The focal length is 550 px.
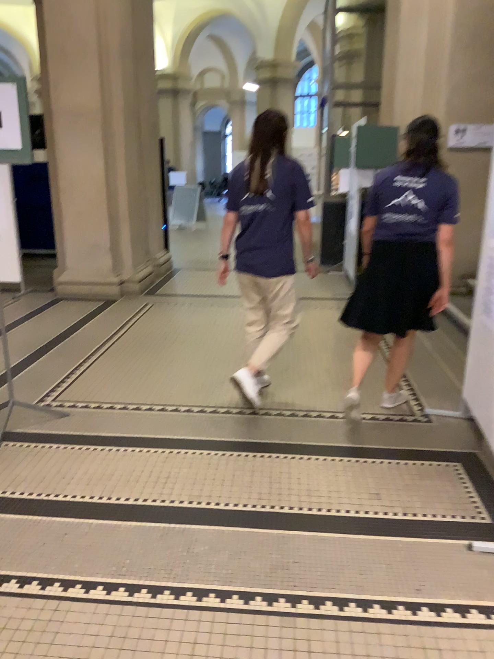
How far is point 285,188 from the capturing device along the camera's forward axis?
297cm

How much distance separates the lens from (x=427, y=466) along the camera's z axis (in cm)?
264

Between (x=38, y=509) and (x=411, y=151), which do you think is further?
(x=411, y=151)

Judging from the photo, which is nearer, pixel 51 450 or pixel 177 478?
pixel 177 478

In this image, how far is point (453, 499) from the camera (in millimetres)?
2357

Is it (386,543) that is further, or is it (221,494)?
(221,494)

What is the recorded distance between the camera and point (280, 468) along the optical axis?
2.63 meters

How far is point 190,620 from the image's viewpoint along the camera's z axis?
1.73 meters

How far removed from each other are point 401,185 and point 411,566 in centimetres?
181

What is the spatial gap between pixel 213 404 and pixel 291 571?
1450 mm

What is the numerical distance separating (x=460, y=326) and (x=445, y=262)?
6.33ft

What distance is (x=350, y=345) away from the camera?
4344 mm

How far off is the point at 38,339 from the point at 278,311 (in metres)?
2.20

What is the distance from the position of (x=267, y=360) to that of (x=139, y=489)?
5.69 feet

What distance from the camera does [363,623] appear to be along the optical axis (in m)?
1.73

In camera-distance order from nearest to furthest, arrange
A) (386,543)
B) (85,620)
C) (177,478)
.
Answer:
1. (85,620)
2. (386,543)
3. (177,478)

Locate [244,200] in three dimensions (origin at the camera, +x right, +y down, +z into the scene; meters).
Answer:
(-0.01, -0.69, 3.12)

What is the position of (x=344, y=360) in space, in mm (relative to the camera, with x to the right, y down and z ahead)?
(725, 280, 4008)

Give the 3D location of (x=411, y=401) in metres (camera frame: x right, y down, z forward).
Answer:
(1.00, 0.48, 3.31)

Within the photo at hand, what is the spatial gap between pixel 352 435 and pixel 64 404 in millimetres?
1705

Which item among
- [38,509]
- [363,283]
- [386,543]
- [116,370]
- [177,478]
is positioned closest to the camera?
[386,543]

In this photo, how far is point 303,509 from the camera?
2.29 m

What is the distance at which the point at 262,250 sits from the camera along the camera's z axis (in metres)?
3.10
